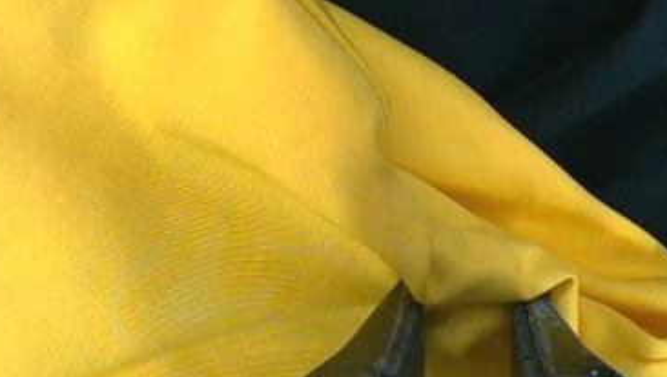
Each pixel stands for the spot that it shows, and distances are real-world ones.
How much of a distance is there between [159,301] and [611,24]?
0.090m

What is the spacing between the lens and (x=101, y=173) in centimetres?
13.4

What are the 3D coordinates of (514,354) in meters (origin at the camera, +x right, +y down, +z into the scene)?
(0.029, 0.026, 0.122)

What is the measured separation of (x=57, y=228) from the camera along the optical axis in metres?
0.135

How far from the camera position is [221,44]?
0.127 meters

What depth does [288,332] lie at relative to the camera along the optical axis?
0.134m

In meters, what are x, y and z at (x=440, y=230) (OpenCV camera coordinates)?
(0.018, 0.007, 0.127)

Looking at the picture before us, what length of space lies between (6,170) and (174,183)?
2.7 centimetres

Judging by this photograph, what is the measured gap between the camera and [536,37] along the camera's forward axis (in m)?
0.133

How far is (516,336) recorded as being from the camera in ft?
0.402

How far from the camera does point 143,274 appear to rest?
0.439ft

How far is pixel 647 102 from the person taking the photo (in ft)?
0.445

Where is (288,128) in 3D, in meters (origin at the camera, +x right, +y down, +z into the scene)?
(-0.006, -0.009, 0.126)

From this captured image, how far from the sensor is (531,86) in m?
0.134

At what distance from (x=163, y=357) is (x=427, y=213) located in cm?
5.0

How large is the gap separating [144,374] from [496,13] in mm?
85

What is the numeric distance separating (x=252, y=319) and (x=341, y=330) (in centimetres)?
1.5

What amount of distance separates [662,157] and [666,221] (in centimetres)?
1.2
